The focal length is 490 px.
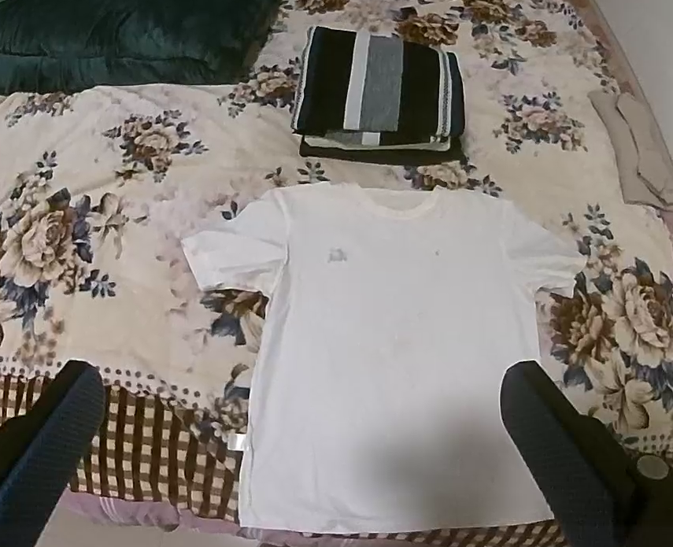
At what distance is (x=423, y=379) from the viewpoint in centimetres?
76.4

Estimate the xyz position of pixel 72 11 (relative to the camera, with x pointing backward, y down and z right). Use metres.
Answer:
(-0.970, -0.668, -0.683)

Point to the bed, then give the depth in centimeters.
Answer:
(45, 240), 83.8 centimeters

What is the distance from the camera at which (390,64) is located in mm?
893

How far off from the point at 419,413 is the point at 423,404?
0.016m

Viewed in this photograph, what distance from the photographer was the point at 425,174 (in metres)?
0.961

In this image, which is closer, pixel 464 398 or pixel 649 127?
pixel 464 398

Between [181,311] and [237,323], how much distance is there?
101 millimetres

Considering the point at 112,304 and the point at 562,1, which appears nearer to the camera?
the point at 112,304

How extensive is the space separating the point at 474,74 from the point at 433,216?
444 millimetres

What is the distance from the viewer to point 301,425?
0.721 metres

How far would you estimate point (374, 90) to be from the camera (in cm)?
88.1

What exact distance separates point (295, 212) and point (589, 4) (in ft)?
4.467

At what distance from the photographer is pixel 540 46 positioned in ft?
3.739

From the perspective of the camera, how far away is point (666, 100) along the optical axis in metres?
1.048

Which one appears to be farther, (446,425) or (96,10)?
(96,10)

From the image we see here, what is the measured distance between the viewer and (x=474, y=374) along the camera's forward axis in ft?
2.531

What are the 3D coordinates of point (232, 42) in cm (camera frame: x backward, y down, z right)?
(-97.0, -51.6, -23.0)

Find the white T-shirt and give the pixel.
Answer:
(400,356)
